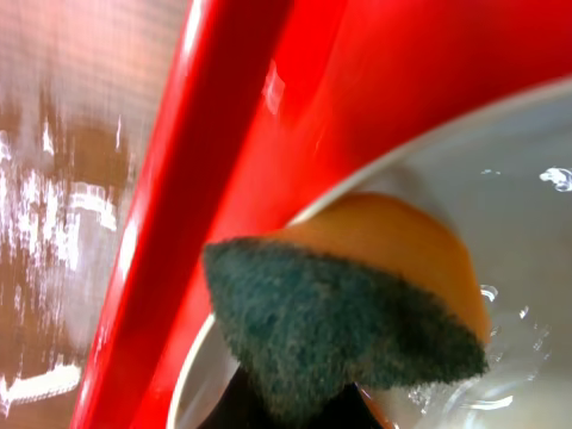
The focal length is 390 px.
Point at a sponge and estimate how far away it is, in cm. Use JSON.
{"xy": [348, 308], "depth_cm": 6.3}
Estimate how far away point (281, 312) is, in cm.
6.3
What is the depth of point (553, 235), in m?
0.08
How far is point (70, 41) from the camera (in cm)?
7.6
